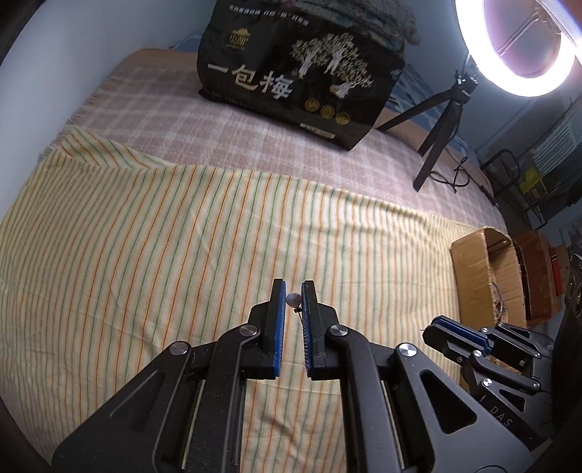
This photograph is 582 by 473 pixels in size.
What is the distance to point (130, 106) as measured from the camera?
209 millimetres

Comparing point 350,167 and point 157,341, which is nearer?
point 157,341

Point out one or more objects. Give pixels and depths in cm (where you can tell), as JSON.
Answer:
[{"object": "tripod", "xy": [444, 124], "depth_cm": 24.7}, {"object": "ring light", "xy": [517, 47]}, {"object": "striped cloth", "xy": [182, 237], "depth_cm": 17.0}, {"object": "bed", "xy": [226, 120], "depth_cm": 24.1}]

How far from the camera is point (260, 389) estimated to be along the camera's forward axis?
140 mm

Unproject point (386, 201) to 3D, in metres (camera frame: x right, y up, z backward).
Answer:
(0.121, 0.036, -0.268)

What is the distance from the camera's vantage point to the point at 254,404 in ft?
0.434

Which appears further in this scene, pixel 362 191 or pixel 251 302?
pixel 362 191

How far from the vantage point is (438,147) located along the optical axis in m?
0.269

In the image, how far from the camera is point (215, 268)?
17.0cm

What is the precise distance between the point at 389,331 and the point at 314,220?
136 mm

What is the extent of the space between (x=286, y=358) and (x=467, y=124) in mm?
2185

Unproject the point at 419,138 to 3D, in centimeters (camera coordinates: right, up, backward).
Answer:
(27.5, 19.4, -39.7)

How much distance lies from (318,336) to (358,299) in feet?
0.430

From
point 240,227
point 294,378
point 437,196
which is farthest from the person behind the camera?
point 437,196

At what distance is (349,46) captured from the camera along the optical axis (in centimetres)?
18.2

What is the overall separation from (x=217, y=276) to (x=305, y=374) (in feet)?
0.354

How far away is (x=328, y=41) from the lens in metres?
0.181

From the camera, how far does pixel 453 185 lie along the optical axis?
365 millimetres
